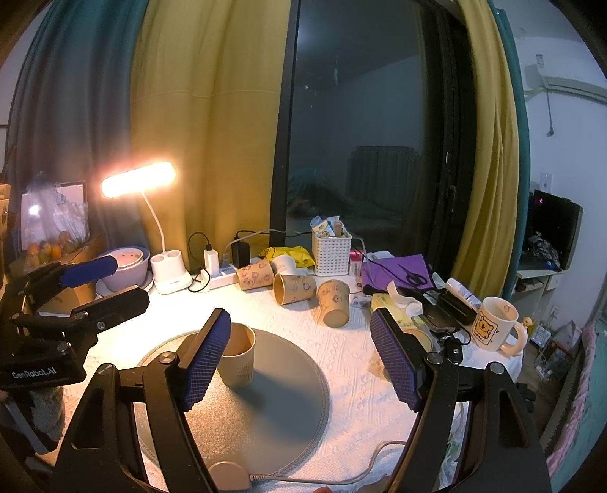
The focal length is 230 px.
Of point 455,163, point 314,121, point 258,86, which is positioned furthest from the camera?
point 455,163

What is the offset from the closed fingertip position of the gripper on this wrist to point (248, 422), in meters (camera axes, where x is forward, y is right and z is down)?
(0.113, -0.071, 0.196)

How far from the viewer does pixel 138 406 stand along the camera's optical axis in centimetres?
21.9

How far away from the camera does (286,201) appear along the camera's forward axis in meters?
0.70

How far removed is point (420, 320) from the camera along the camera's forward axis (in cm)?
39.5

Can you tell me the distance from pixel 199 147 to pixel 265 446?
2.025ft

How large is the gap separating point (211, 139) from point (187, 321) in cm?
42.9

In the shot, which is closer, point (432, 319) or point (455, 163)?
point (432, 319)

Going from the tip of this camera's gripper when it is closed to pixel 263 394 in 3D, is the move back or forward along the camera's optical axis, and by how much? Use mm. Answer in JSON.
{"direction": "forward", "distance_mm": 161}

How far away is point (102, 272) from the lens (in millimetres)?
149

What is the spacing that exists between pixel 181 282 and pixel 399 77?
1208 mm

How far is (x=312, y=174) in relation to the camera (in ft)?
2.64

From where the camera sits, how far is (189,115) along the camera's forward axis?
45.0 centimetres

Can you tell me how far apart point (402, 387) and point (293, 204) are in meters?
0.77

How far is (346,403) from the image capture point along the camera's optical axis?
28.0 centimetres

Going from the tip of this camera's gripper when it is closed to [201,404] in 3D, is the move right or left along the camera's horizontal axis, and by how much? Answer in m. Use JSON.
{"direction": "left", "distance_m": 0.143}

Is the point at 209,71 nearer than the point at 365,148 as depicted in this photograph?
Yes

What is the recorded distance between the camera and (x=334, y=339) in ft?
1.36

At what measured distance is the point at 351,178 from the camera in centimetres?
88.6

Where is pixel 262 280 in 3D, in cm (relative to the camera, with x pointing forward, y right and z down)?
(56.2, -9.3, 7.9)

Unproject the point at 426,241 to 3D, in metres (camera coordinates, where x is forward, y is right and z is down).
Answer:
(1.081, 0.651, -0.035)

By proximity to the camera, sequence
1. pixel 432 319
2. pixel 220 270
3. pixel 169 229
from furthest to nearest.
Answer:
pixel 220 270 > pixel 169 229 > pixel 432 319

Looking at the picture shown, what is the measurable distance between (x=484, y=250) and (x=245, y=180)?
1030 millimetres

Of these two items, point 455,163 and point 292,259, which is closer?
point 292,259

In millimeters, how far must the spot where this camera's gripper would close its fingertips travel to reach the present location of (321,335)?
329

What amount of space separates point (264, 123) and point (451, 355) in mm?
638

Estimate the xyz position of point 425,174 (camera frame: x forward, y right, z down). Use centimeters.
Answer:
(103.1, 63.5, -37.6)
